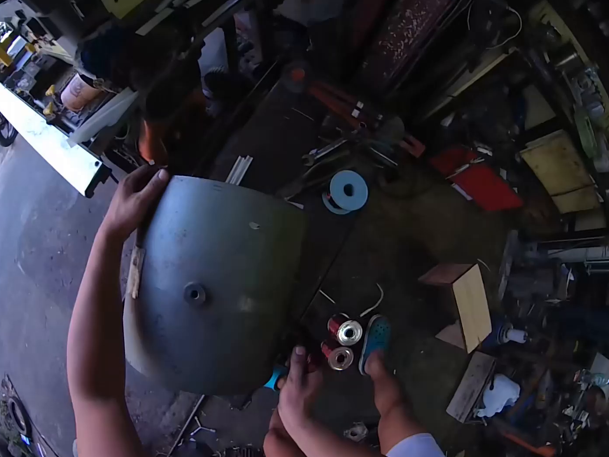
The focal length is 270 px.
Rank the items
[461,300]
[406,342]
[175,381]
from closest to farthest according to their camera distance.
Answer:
[175,381], [461,300], [406,342]

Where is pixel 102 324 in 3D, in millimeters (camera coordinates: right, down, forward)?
(-250, 120, 250)

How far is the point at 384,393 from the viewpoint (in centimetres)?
73.5

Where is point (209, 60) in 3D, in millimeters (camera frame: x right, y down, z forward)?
(-444, -863, 1105)

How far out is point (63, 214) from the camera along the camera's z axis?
0.809m

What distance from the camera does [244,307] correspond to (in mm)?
348

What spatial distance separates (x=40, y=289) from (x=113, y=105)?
1.210m

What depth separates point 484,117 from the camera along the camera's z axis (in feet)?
2.612

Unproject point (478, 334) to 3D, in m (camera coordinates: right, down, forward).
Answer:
(0.770, 0.430, 0.909)

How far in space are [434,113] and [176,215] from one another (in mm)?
1065

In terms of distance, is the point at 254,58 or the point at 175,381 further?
the point at 254,58

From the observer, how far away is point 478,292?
0.924m

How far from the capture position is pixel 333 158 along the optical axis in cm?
70.7

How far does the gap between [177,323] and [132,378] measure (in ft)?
3.094

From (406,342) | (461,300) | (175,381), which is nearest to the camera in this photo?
(175,381)

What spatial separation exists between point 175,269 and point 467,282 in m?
1.039

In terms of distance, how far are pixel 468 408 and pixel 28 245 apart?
8.046ft

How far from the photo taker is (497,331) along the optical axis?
1.117 metres

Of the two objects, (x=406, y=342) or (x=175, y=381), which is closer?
(x=175, y=381)

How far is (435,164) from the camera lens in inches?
44.48

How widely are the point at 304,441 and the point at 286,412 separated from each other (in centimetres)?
6.4

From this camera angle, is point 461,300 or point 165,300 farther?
point 461,300

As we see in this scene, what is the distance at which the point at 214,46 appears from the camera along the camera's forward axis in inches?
40.49
